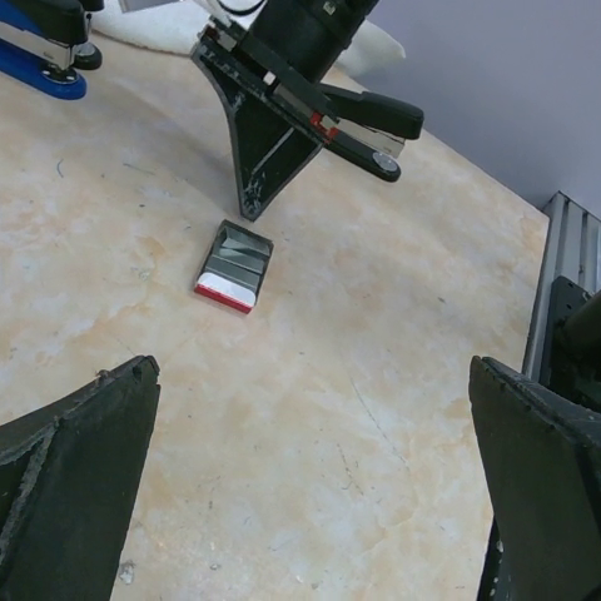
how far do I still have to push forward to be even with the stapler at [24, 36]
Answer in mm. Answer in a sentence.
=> Moving straight along its axis, the tool tip reaches the level of the stapler at [24, 36] after 313 mm.
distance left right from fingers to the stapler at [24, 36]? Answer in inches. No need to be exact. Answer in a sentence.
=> The left/right gap between the gripper fingers and the stapler at [24, 36] measures 8 in left.
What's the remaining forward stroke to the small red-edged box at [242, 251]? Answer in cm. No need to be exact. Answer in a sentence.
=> For the fingertips to be even with the small red-edged box at [242, 251], the arm must advance 19 cm.
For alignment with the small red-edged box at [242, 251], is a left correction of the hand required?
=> Yes
